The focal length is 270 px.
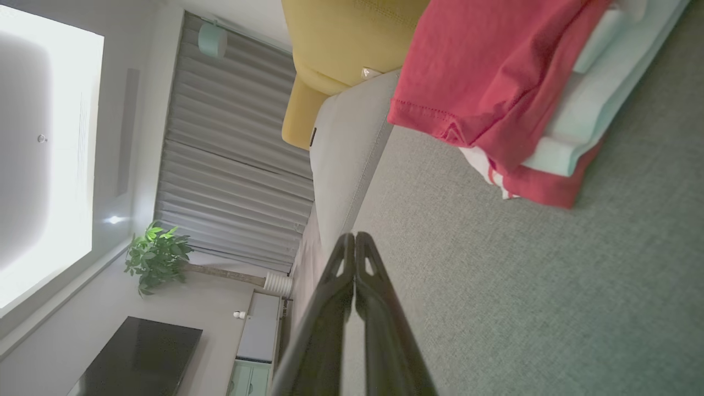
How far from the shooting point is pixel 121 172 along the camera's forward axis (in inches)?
124.38

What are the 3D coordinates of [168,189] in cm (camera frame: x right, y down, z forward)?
(-254.2, -41.9, 368.5)

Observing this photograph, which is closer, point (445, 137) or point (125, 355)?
point (445, 137)

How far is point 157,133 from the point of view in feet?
10.84

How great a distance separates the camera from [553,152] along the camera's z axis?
12.4 cm

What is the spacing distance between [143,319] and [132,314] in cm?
21.2

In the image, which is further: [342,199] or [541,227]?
[342,199]

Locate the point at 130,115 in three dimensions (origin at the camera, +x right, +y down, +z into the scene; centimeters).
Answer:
(-254.4, -119.7, 300.9)

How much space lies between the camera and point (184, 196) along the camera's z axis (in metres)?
3.76

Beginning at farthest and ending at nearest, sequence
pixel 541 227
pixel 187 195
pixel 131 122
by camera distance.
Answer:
1. pixel 187 195
2. pixel 131 122
3. pixel 541 227

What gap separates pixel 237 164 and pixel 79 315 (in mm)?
2340

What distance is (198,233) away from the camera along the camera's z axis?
3999 mm

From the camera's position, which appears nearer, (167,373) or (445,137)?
(445,137)

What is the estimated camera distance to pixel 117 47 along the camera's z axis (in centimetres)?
250.7

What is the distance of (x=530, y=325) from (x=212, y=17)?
3.93 m

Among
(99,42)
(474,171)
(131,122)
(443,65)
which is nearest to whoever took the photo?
(443,65)

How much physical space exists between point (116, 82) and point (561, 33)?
3.79m

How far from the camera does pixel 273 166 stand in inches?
150.78

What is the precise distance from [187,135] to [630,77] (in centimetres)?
420.0

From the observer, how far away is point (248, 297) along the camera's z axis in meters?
3.52

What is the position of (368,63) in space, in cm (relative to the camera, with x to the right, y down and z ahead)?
(4.9, -47.9, 82.4)

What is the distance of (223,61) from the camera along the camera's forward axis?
325.7 cm

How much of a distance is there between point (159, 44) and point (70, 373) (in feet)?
11.02
